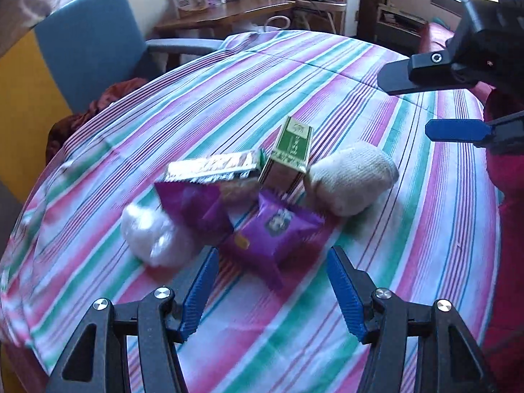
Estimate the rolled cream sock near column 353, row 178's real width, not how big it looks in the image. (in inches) I'd estimate 2.0 in.
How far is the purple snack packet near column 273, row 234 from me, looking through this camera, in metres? Depth: 0.149 m.
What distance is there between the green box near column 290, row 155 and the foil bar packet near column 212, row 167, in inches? It's about 3.0 in.
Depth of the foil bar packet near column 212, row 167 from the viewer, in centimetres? Maybe 20.2 cm.
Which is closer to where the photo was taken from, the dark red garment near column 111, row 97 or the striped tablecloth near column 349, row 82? The striped tablecloth, it seems.
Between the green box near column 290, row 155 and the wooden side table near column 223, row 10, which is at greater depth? The more distant is the wooden side table.
